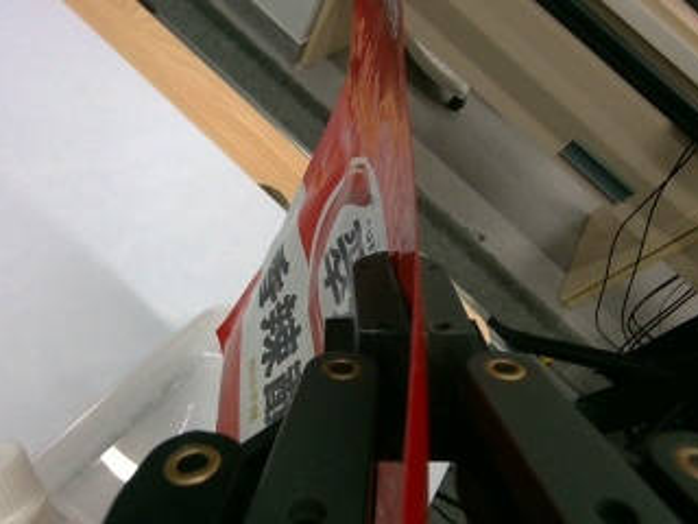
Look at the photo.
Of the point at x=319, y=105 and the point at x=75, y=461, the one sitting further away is the point at x=319, y=105.
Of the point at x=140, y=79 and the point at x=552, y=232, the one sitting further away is the point at x=552, y=232.
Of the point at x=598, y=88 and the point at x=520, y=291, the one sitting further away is the point at x=520, y=291.
